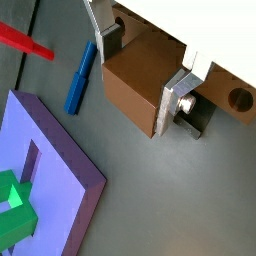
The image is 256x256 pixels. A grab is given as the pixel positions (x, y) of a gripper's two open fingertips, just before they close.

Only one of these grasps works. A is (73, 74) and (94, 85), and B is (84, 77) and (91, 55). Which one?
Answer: A

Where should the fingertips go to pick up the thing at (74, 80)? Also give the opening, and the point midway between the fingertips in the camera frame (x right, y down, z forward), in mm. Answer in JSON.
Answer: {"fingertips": [[70, 78], [91, 98]], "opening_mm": 60, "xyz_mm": [-79, -55, 280]}

